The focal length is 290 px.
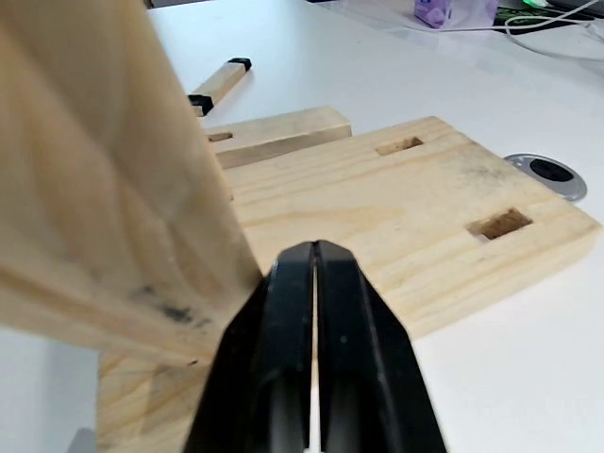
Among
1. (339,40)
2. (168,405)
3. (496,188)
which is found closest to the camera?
(168,405)

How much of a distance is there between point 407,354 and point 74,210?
0.082 meters

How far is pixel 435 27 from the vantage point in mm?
489

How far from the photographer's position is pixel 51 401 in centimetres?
11.8

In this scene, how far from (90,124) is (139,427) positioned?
98 millimetres

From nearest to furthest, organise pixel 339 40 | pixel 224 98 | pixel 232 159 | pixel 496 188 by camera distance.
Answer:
pixel 496 188 → pixel 232 159 → pixel 224 98 → pixel 339 40

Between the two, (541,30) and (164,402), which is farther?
(541,30)

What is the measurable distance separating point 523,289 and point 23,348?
9.80 inches

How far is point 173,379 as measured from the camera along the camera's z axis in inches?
4.29

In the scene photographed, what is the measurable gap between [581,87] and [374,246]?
0.390m

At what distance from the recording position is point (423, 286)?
5.14 inches

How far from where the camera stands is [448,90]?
1.058 ft

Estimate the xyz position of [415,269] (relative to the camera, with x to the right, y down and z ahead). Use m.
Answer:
(0.052, 0.014, 0.137)

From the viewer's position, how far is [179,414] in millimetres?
103

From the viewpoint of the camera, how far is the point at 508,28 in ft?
1.582

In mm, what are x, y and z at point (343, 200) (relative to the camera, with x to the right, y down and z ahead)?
(23, -24, 173)

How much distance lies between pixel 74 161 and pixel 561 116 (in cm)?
38.7

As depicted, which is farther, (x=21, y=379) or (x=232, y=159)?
(x=232, y=159)

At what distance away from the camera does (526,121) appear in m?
0.273

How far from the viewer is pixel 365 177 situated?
185mm

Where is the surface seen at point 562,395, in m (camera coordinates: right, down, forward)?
(0.103, 0.063, 0.114)

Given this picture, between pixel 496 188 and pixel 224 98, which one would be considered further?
pixel 224 98

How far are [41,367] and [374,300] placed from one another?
0.501 ft
